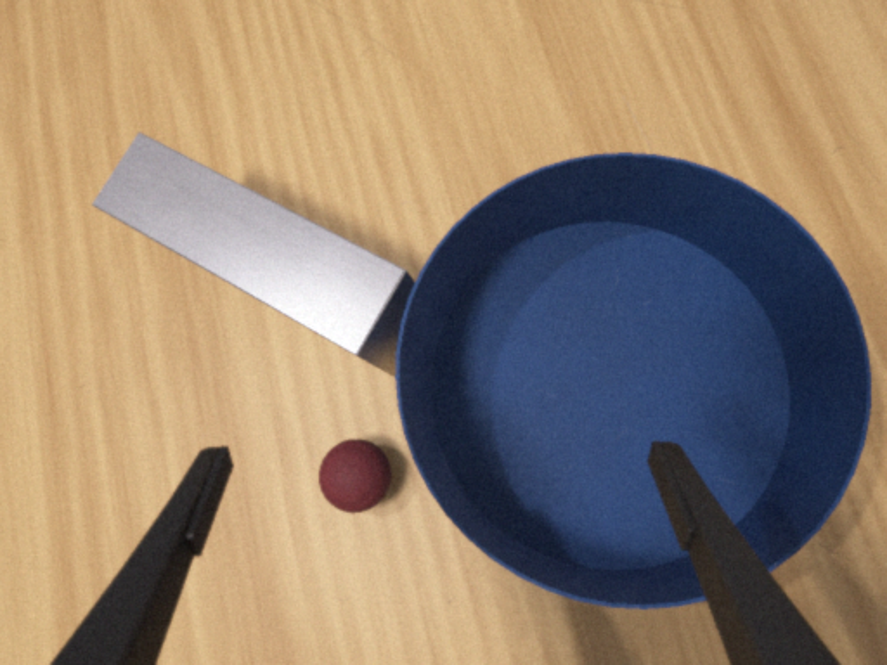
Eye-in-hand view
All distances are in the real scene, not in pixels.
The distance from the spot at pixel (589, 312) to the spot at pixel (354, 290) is 4.5 inches.
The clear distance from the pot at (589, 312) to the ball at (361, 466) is 0.9 inches.
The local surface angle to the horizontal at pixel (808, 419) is 90°.
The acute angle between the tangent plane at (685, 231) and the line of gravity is 2°.
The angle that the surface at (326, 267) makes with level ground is 0°.
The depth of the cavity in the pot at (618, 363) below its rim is 2.6 inches.
